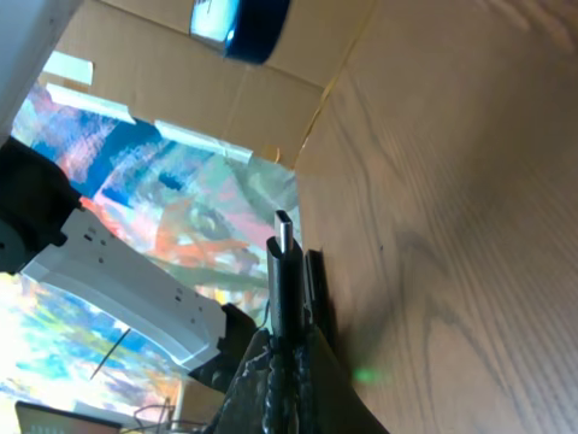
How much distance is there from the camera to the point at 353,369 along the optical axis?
0.446 meters

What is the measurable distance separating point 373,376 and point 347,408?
377 mm

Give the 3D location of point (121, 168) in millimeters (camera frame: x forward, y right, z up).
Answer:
(941, -412, 119)

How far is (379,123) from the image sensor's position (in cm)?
56.5

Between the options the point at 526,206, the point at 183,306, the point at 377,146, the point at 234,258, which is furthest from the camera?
the point at 234,258

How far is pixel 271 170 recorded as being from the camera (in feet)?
3.205

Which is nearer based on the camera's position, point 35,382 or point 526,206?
point 526,206

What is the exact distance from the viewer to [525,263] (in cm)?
27.6

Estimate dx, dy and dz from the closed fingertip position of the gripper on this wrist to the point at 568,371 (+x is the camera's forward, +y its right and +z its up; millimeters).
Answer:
(134, 164, -55)

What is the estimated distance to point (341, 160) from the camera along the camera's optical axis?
2.166ft

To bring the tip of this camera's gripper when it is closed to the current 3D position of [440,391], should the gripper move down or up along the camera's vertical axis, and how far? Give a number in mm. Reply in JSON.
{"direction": "down", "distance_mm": 105}

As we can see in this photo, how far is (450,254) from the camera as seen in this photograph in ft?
1.143

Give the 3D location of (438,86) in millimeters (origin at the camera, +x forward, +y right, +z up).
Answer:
(446, 169, 148)

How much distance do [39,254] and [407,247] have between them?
1.124 feet

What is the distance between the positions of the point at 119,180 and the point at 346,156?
603 millimetres

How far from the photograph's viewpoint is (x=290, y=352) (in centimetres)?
8.3

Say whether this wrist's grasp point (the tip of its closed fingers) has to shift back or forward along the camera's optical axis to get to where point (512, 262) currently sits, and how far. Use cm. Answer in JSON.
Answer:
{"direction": "forward", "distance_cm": 19.2}

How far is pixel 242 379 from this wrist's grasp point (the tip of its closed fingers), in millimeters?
24

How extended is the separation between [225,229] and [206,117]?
1.056 feet

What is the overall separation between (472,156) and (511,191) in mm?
64

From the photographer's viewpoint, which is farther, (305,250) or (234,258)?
(234,258)

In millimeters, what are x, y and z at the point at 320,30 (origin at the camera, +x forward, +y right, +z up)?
(751, 61, 359)

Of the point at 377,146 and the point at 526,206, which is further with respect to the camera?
the point at 377,146

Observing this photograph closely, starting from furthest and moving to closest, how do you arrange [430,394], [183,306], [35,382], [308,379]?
[35,382]
[183,306]
[430,394]
[308,379]

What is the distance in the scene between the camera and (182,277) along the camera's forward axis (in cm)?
113.4

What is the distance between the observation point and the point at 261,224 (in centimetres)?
105.9

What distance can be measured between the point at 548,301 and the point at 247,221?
0.846 metres
